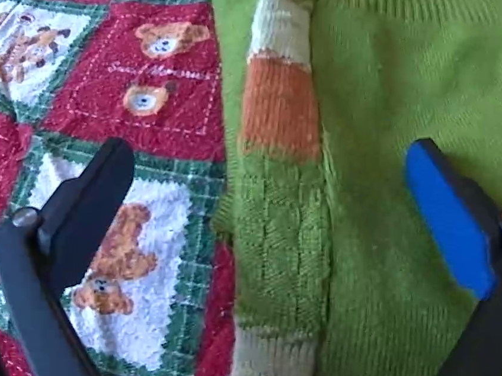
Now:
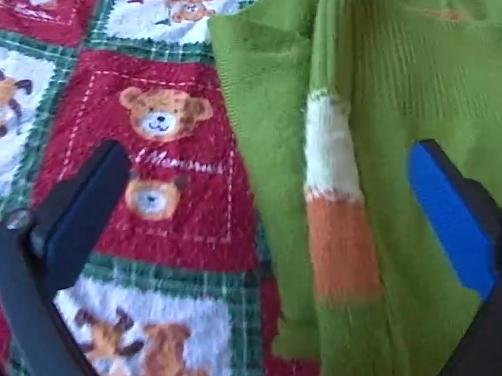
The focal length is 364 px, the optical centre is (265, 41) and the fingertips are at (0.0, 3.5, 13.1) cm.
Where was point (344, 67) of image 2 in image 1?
out of view
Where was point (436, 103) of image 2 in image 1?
[421, 7]
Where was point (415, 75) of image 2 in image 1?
out of view
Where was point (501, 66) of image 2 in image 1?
out of view
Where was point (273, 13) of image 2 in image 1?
out of view
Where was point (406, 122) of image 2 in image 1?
[377, 19]
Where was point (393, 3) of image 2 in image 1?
out of view
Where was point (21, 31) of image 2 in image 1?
out of view
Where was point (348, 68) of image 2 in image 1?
out of view
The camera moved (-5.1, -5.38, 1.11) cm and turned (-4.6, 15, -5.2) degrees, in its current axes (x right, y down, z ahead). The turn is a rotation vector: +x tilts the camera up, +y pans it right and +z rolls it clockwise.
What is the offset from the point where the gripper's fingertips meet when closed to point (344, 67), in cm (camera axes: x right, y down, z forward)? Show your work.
Match in image 1: out of view, so can't triangulate
Depth ~ 14.9 cm
Right of the camera = (x - centre x) * depth / focal length = (344 - 265) * 14.9 / 364 = 3.2 cm
Down from the camera = (y - centre y) * depth / focal length = (67 - 41) * 14.9 / 364 = 1.1 cm
Offset = (right, down, depth) - fingertips = (3.2, 1.1, 14.9) - (0.0, 3.5, 13.1) = (3.2, -2.4, 1.8) cm
Would closing now pinch that exact spot? no
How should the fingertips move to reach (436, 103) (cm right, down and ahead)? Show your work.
Match in image 1: (421, 7)
Lens distortion: large, but it has little effect on this depth
With the camera's turn undone = (421, 7) rotated by (4.6, -15, 5.2) degrees = (322, -10)
Shift in x = 322 - 436 = -114 px
Pixels from centre = 322 - 265 = 57 px
Depth = (focal length * move right - pixels from centre * move ahead) / shift = (364 * (-5.1) - 57 * 1.11) / (-114) = (-1856.4 - 63.27) / (-114) = -1919.67 / (-114) = 16.8 cm
Right of the camera ~ 8.7 cm
Down from the camera ~ 3.1 cm
Offset = (right, down, depth) - fingertips = (8.7, 3.1, 16.8) - (0.0, 3.5, 13.1) = (8.7, -0.4, 3.7) cm
Would closing now pinch that exact spot? no
